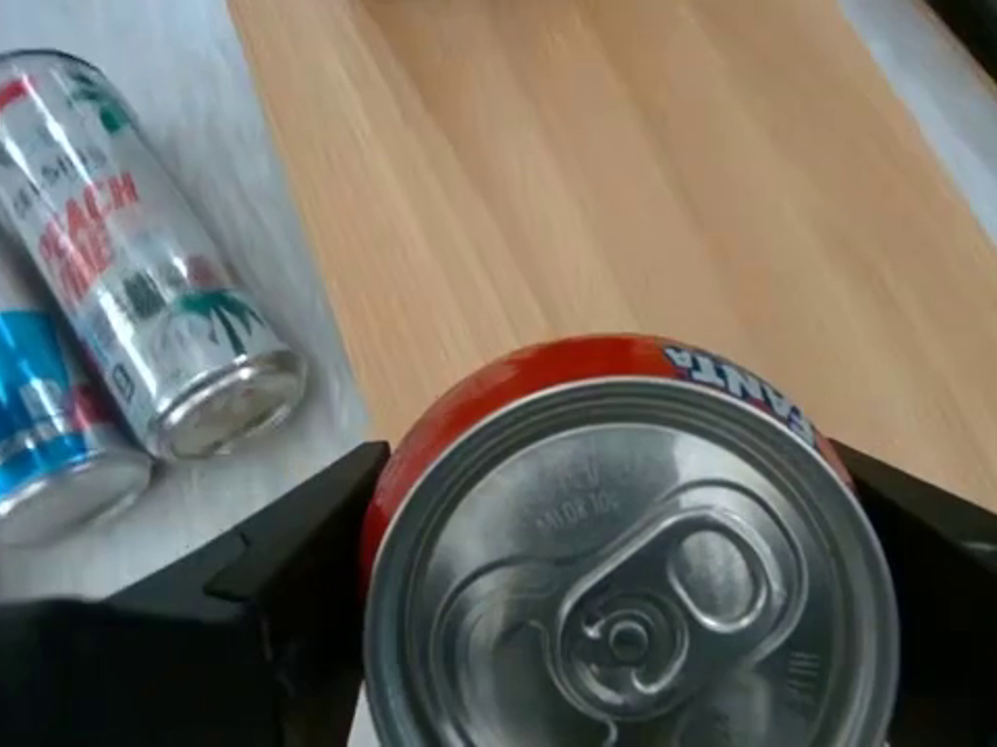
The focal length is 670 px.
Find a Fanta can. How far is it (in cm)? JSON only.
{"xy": [632, 548], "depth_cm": 7.3}
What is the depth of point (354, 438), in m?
0.254
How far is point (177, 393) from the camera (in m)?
0.205
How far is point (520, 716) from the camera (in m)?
0.072
